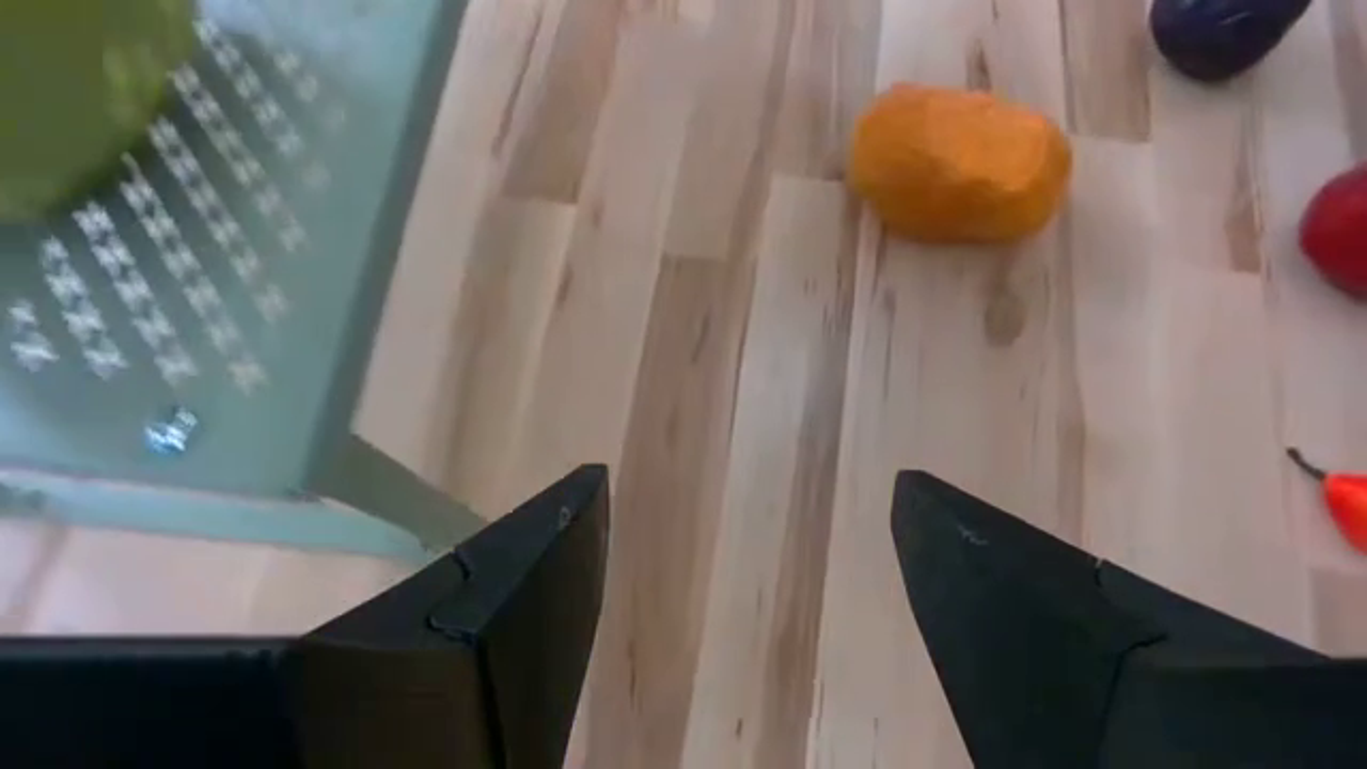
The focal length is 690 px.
Q1. The orange oblong fruit located at column 962, row 159 length?
A) 15 inches
B) 9 inches
C) 3 inches
D) 6 inches
A1. C

Q2. Does the orange oblong fruit located at column 962, row 159 fit in 5 inches of space side to side?
A) Yes
B) No
A2. A

Q3. how far the orange oblong fruit located at column 962, row 159 from the small fruit located at column 1218, row 35
A) 6 inches
B) 12 inches
A3. A

